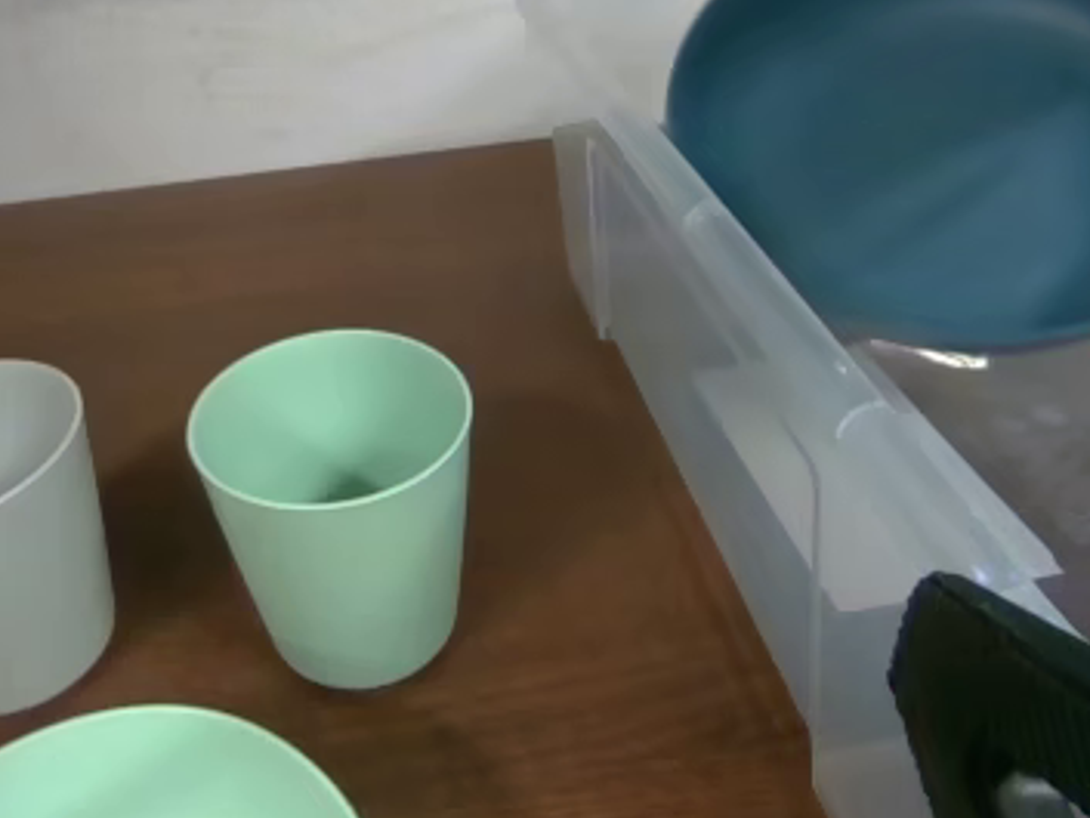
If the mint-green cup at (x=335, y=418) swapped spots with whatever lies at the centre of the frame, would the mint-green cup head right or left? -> Right
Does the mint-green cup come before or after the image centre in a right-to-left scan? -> After
